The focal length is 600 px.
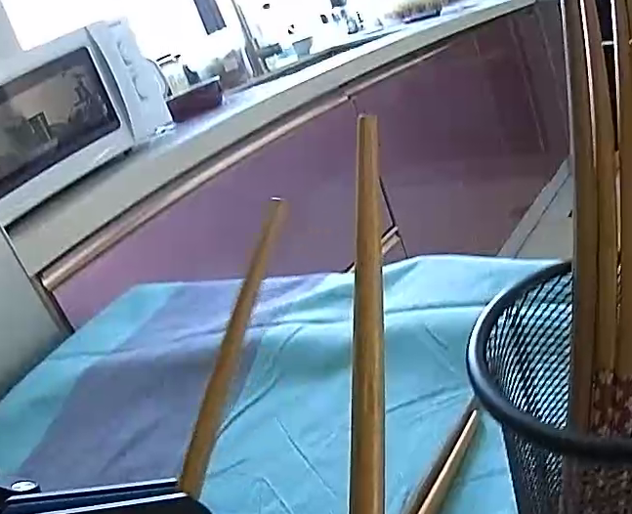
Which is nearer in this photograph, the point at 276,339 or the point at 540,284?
the point at 540,284

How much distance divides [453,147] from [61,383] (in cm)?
126.5

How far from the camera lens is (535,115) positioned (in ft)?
6.837

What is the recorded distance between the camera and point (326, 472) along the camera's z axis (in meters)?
0.261

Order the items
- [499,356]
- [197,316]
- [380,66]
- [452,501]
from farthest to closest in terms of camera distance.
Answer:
[380,66] > [197,316] > [452,501] > [499,356]

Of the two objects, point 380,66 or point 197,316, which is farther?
point 380,66

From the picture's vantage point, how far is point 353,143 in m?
1.163

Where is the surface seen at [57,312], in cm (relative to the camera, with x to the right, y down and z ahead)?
(-31.9, 5.4, 69.5)

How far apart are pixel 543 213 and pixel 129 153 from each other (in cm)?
153.0

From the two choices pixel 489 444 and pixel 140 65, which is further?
pixel 140 65

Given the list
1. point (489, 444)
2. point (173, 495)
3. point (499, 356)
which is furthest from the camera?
point (489, 444)

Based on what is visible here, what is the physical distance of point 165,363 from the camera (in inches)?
15.61

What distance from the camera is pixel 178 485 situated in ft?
0.505

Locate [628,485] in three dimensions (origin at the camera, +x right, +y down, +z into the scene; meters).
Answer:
(0.067, 0.046, 0.109)

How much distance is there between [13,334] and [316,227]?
0.612 meters

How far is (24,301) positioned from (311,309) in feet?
1.123

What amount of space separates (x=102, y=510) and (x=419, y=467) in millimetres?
156

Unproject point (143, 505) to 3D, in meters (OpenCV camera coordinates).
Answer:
(-0.042, 0.057, 0.130)

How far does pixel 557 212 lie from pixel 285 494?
199.6 cm

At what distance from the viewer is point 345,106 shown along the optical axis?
3.770ft

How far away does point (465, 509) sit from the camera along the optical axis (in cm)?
21.3

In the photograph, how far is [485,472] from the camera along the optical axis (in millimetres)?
227

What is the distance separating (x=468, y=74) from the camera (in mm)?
1601
